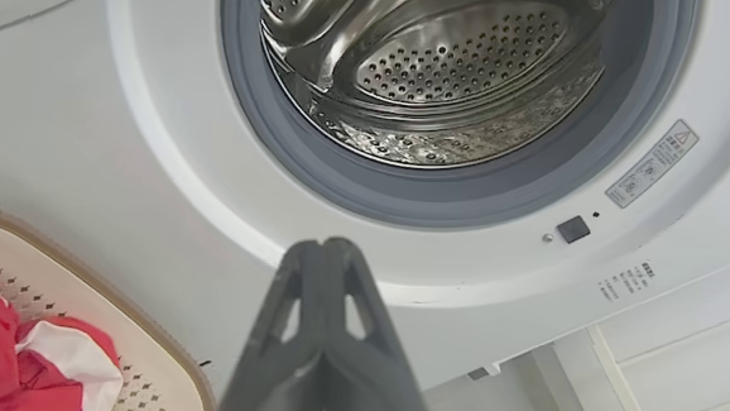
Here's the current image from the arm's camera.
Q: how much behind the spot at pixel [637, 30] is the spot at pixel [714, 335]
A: 1381 millimetres
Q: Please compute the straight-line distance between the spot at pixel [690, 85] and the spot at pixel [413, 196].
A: 235 millimetres
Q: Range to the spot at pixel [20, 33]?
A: 452 millimetres
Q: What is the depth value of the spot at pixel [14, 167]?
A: 522 millimetres
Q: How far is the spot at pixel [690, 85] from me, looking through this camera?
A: 471 millimetres
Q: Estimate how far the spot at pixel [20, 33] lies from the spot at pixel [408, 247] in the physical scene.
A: 361 millimetres
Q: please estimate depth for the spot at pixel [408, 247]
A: 572 millimetres
